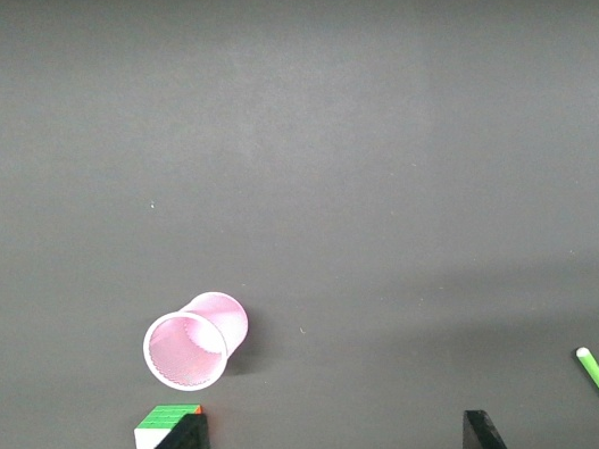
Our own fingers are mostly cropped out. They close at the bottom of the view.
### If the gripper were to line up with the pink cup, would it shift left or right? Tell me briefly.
Left, judging by the image.

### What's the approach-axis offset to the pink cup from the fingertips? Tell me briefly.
385 mm from the fingertips.

